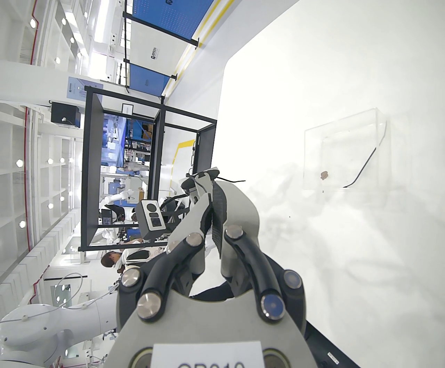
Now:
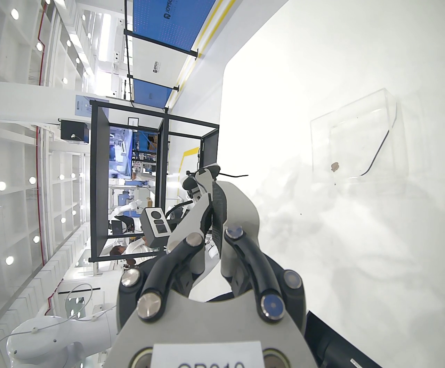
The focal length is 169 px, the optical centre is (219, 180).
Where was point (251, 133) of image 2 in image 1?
[247, 134]
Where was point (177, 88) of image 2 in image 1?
[175, 77]
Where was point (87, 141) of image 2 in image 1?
[78, 126]
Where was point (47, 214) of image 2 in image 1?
[34, 198]
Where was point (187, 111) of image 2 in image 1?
[185, 102]
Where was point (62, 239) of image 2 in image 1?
[49, 225]
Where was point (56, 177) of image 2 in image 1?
[45, 161]
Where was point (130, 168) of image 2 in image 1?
[122, 156]
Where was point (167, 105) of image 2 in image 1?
[163, 93]
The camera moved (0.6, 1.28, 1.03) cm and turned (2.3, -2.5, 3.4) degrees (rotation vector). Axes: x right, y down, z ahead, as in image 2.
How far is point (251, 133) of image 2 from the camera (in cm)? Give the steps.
Same point in image 1: (247, 134)
Lens distortion: small
With the camera's turn undone = (247, 134) rotated by (-2.3, 2.5, -3.4) degrees = (252, 139)
Parallax in y = 139 - 133 = 6 px, too small to triangulate
Estimated depth: about 44.5 cm
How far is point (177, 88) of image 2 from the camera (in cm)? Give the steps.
Same point in image 1: (175, 77)
Lens distortion: small
With the camera's turn undone = (175, 77) rotated by (-2.3, 2.5, -3.4) degrees = (178, 90)
Parallax in y = 90 - 88 = 2 px, too small to triangulate
Estimated depth: about 411.5 cm
